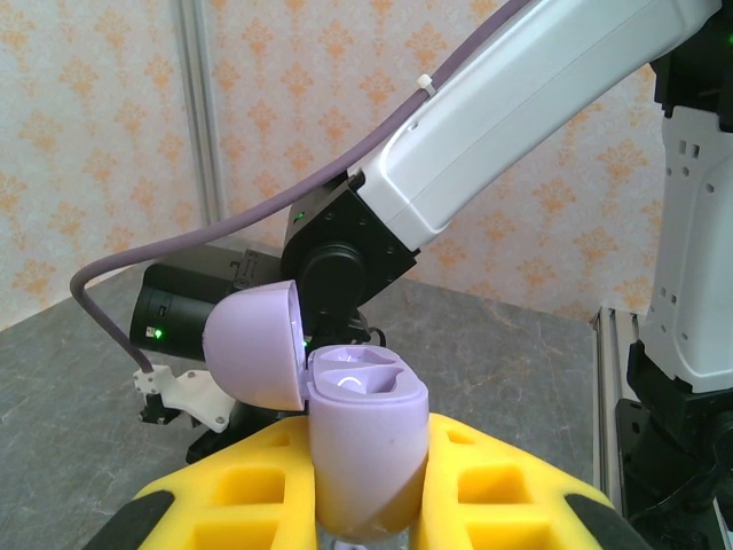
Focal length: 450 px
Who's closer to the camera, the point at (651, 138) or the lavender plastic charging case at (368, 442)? the lavender plastic charging case at (368, 442)
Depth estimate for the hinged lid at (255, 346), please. 7.1 centimetres
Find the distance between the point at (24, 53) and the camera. 56.0 centimetres
